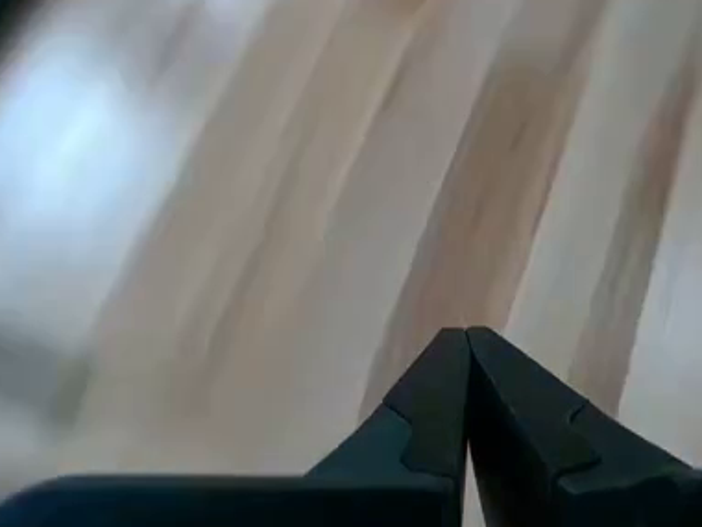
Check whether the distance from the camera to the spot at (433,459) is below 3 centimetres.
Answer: no
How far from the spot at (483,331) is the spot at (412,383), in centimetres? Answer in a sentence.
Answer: Between the spot at (412,383) and the spot at (483,331), the distance is 2.8 centimetres.
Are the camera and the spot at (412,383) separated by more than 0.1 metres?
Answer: no
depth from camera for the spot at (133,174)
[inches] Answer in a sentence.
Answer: The spot at (133,174) has a depth from the camera of 12.1 inches.
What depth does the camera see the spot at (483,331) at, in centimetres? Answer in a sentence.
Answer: Measured from the camera, the spot at (483,331) is 10.3 centimetres away.
